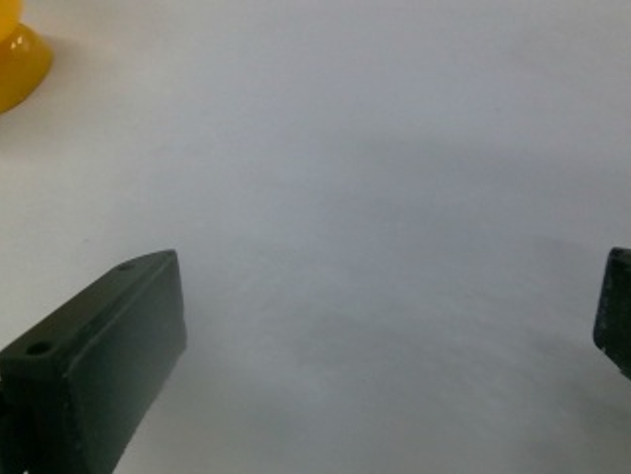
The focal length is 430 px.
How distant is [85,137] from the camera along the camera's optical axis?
0.186 metres

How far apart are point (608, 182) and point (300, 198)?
3.99 inches

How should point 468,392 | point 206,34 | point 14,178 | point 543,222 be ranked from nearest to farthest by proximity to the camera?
point 468,392 → point 543,222 → point 14,178 → point 206,34

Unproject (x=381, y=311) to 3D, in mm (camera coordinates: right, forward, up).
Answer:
(19, 123, -21)

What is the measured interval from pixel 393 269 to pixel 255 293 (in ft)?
0.141

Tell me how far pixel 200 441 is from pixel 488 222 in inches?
4.09

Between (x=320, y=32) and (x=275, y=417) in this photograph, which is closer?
(x=275, y=417)

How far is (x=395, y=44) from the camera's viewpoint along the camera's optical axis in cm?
18.4

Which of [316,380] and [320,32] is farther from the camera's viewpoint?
[320,32]

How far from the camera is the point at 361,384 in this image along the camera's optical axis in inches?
4.48

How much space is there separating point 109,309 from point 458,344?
0.281 feet

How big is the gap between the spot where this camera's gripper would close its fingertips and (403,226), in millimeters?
29

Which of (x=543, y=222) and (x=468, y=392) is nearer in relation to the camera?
(x=468, y=392)

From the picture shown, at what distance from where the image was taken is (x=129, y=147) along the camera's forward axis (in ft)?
0.584

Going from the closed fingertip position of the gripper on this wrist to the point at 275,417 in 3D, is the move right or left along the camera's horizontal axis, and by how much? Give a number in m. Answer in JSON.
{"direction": "left", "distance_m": 0.028}

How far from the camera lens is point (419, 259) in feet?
0.425

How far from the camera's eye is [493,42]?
174 millimetres

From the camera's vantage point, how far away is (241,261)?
14.1 centimetres

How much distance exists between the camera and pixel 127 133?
0.601 ft

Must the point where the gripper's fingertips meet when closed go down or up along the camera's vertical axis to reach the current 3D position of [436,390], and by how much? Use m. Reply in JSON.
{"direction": "down", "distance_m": 0.033}

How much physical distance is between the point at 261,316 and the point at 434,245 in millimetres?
57

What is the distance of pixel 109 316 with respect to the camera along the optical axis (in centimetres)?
7.0

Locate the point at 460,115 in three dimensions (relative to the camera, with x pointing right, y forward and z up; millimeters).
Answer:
(54, 156, 45)

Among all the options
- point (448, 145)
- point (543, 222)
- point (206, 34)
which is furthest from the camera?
point (206, 34)

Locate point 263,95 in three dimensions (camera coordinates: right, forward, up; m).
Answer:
(-0.021, 0.181, 0.059)

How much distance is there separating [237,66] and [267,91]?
0.080ft

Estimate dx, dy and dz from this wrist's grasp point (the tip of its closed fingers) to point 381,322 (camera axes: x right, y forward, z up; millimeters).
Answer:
(1, 10, -18)
